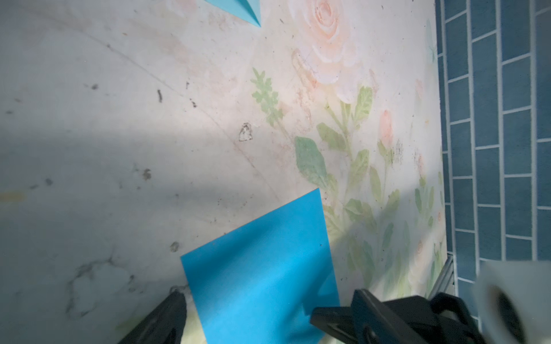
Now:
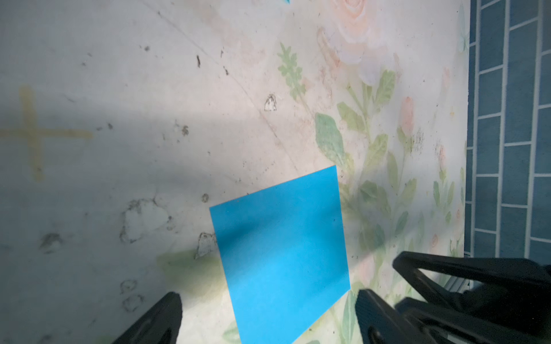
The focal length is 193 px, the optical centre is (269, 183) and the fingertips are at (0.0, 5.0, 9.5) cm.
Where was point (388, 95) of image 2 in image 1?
[366, 111]
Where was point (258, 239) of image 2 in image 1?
[239, 281]
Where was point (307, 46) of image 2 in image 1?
[282, 69]
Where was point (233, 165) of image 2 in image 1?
[207, 204]
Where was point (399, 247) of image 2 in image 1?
[386, 260]
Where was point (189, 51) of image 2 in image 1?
[148, 85]
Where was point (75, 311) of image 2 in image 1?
out of view
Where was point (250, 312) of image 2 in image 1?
out of view
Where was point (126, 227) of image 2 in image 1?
[75, 298]
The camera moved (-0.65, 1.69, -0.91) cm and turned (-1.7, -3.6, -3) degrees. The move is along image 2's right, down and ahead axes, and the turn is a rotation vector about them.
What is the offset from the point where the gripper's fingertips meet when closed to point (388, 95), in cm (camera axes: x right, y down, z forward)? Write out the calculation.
Match in image 1: (366, 111)
Lens distortion: small, but non-square pixels can throw off triangulation
Depth ≈ 22.5 cm
Right of the camera ≈ 13.9 cm
Down from the camera ≈ -9.7 cm
Offset = (right, down, depth) - fingertips = (13.9, -9.7, 22.5) - (0.0, 5.0, 9.5) = (13.9, -14.7, 13.0) cm
Between the fingers? no
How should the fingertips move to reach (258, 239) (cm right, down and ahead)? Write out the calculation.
Match in image 1: (239, 281)
Lens distortion: small
Corrected for the turn = (239, 281) rotated by (1.7, 3.6, 3) degrees = (247, 272)
Shift in y = 272 - 239 = 33 px
Pixels from centre = 272 - 183 = 89 px
Depth = (focal length × move down - pixels from centre × move ahead) / shift = (193 × 1.69 - 89 × (-0.91)) / 33 = (326.17 - (-80.99)) / 33 = 407.16 / 33 = 12.3 cm
Right of the camera ≈ -0.7 cm
Down from the camera ≈ 3.3 cm
Offset = (right, down, depth) - fingertips = (-0.7, 3.3, 12.3) - (0.0, 5.0, 9.5) = (-0.7, -1.7, 2.8) cm
Between the fingers? no
